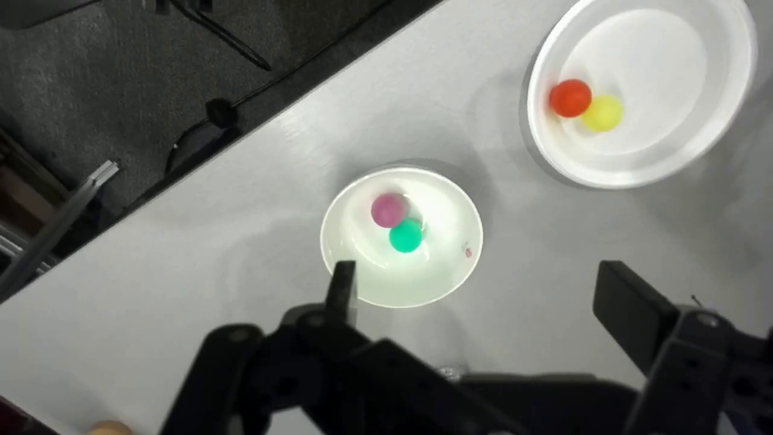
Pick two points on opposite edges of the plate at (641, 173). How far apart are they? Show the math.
Physical span ~ 23.3 cm
Opposite edges: (527, 94), (745, 94)
Span in pixels = 745 - 527 = 218 px
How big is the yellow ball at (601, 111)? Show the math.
Physical span ~ 3.9 cm
Opposite edges: (601, 95), (601, 132)
Span in pixels = 132 - 95 = 37 px
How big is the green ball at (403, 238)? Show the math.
Physical span ~ 4.1 cm
Opposite edges: (393, 247), (420, 226)
Span in pixels = sqrt((420 - 393)**2 + (247 - 226)**2) = 34 px
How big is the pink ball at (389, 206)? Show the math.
Physical span ~ 4.2 cm
Opposite edges: (389, 192), (389, 228)
Span in pixels = 228 - 192 = 36 px
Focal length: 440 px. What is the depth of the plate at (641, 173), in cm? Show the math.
Depth = focal length * physical span / span in pixels = 440 * 23.3 / 218 = 47.0 cm
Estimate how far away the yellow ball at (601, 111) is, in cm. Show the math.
Depth = focal length * physical span / span in pixels = 440 * 3.9 / 37 = 46.4 cm
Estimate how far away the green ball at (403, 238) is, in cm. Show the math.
Depth = focal length * physical span / span in pixels = 440 * 4.1 / 34 = 53.1 cm
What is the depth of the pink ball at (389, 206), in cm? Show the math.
Depth = focal length * physical span / span in pixels = 440 * 4.2 / 36 = 51.3 cm
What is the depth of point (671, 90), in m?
0.48
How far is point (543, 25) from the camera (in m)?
0.45
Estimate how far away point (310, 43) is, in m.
1.24
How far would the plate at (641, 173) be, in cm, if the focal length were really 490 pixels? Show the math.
Depth = focal length * physical span / span in pixels = 490 * 23.3 / 218 = 52.4 cm
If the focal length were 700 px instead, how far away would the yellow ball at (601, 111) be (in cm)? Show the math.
Depth = focal length * physical span / span in pixels = 700 * 3.9 / 37 = 73.8 cm
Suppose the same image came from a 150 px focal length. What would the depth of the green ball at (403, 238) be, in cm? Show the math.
Depth = focal length * physical span / span in pixels = 150 * 4.1 / 34 = 18.1 cm
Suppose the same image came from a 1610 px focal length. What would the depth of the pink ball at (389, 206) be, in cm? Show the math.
Depth = focal length * physical span / span in pixels = 1610 * 4.2 / 36 = 187.8 cm
